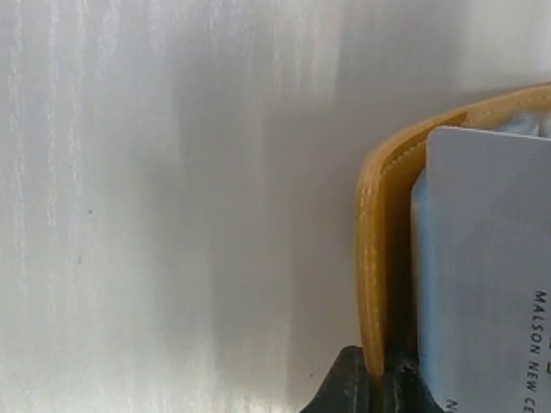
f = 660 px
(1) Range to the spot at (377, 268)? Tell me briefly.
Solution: Along the camera's viewing axis, the spot at (377, 268) is 117 mm out.
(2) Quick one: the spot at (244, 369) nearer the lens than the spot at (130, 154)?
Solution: No.
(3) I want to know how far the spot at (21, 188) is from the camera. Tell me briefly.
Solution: The camera is separated from the spot at (21, 188) by 128 mm.
